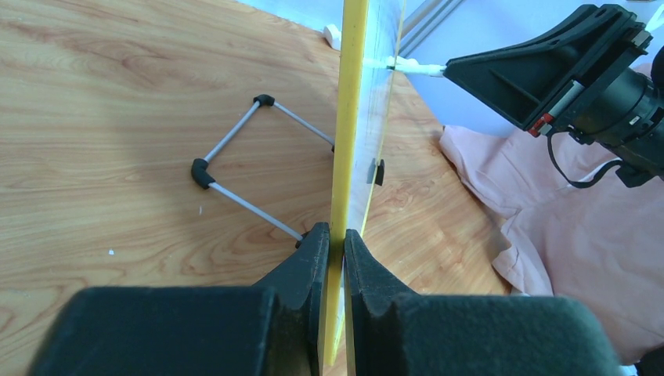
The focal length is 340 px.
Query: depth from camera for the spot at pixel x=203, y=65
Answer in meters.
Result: 0.333
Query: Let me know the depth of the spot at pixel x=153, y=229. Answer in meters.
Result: 0.210
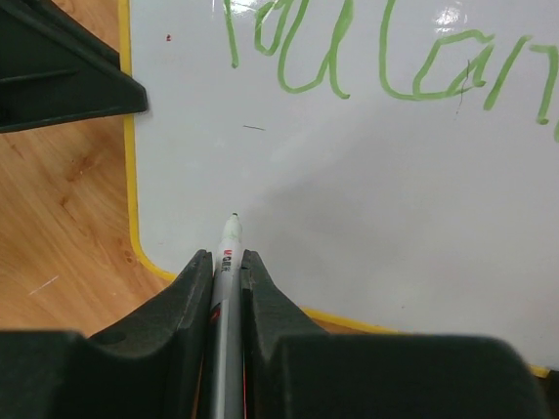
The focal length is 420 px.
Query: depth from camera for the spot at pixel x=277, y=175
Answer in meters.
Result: 0.213
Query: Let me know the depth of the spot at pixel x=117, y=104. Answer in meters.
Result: 0.206
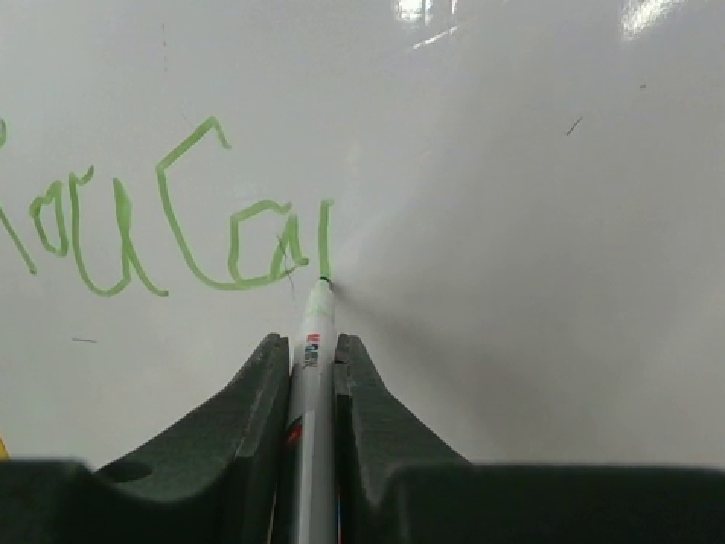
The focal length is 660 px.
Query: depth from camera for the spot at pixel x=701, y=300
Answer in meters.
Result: 0.162
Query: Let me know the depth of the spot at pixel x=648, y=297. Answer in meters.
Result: 0.165
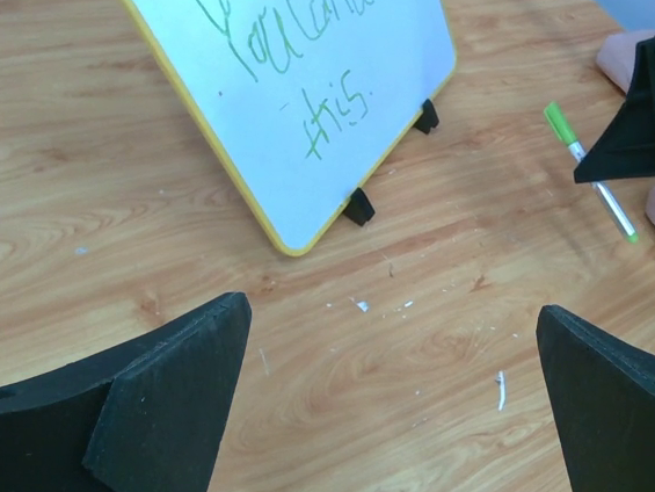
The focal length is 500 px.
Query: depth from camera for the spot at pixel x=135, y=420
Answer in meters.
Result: 0.091
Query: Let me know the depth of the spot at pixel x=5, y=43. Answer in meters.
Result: 0.543
